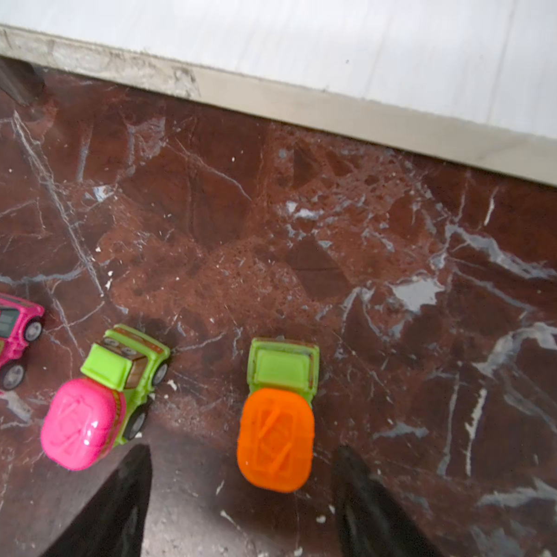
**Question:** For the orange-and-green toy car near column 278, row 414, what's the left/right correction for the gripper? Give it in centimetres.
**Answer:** 1.5 cm to the right

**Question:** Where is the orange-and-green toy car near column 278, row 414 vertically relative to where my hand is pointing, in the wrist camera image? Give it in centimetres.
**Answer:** 0.2 cm up

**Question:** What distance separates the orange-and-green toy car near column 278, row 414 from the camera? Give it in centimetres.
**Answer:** 10.6 cm

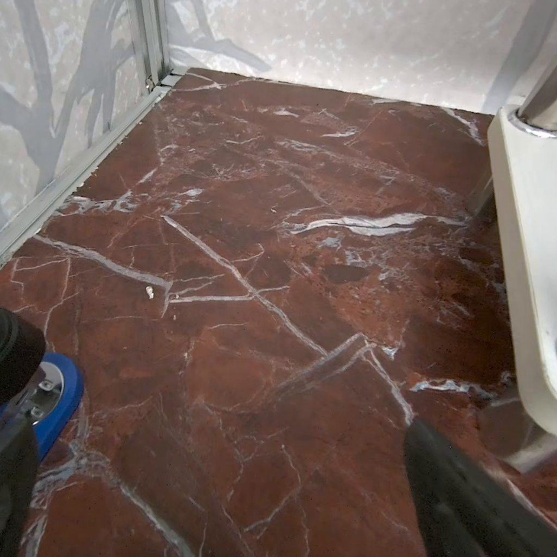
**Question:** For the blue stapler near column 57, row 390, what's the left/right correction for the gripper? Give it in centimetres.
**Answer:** 7.8 cm to the left

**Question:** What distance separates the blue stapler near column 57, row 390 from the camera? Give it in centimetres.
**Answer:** 17.3 cm

